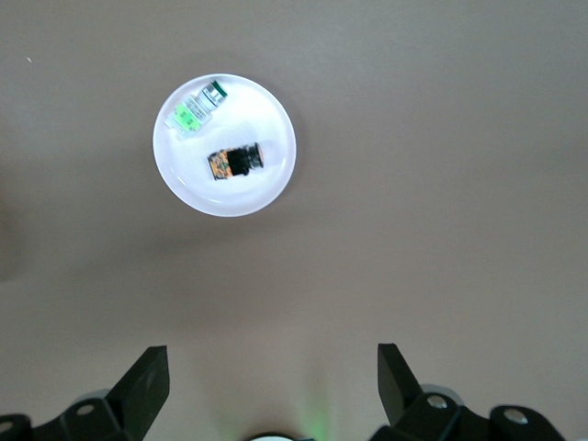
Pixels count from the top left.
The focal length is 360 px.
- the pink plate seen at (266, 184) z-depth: 0.495 metres.
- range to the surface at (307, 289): 0.561 metres.
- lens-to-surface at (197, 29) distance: 0.428 metres.
